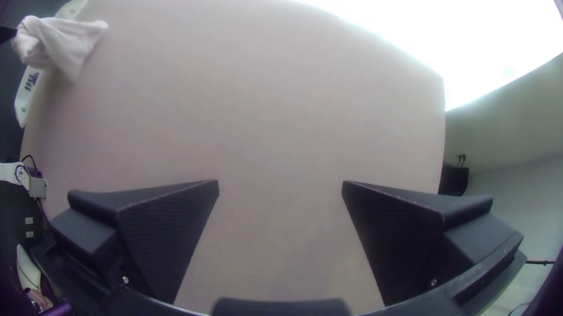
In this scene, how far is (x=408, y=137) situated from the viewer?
13.69 inches

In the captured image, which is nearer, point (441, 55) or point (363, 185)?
point (363, 185)

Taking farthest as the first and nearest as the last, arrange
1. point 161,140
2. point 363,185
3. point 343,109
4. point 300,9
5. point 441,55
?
point 441,55
point 300,9
point 343,109
point 161,140
point 363,185

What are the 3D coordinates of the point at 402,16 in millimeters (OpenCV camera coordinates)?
(328, -321, 406)

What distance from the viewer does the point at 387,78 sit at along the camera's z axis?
0.369 meters

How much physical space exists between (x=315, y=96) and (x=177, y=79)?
0.815 ft

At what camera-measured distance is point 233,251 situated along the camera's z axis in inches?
10.67

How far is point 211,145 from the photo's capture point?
0.992 feet

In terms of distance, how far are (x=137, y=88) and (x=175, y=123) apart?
12.1 cm

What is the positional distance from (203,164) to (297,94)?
0.627 ft

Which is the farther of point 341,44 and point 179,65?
point 341,44

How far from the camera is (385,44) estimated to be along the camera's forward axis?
0.391 metres

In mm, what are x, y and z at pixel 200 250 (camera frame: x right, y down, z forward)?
(-131, 186, 264)

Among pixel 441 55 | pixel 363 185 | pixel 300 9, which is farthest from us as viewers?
pixel 441 55

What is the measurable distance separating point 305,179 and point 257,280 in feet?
0.628

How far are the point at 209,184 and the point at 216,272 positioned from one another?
0.891ft

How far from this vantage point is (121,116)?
0.951 ft

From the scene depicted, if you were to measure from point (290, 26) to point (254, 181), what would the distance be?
0.997ft

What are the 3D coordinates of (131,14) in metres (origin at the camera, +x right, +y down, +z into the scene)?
(-0.388, -0.307, 0.336)

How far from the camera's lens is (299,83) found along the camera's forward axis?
0.341m

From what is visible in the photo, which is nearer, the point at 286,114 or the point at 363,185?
the point at 363,185

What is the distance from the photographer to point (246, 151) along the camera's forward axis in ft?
1.007

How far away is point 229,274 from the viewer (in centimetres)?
26.1
